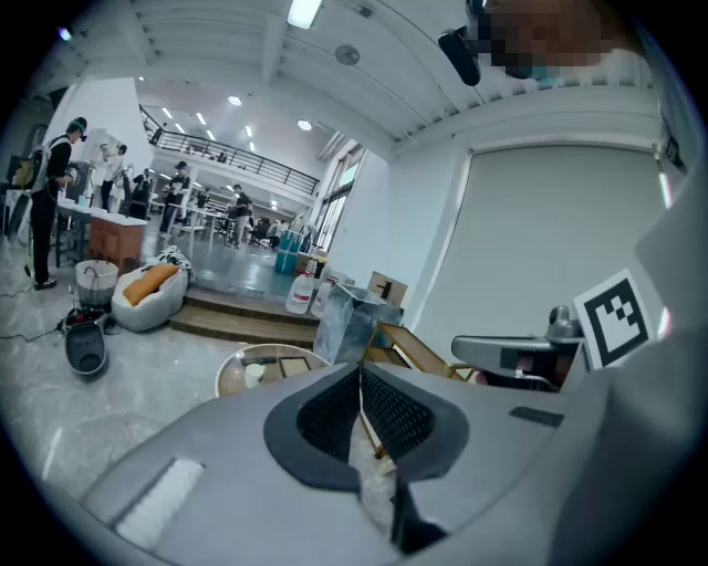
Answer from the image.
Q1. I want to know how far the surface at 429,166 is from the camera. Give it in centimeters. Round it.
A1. about 152 centimeters

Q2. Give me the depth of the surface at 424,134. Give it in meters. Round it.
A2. about 1.53 meters

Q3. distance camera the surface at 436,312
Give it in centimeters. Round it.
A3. about 140 centimeters

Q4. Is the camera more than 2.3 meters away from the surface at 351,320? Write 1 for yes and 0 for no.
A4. 0

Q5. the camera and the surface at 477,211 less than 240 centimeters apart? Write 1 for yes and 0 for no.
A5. 1

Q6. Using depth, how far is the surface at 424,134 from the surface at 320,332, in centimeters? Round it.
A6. about 255 centimeters

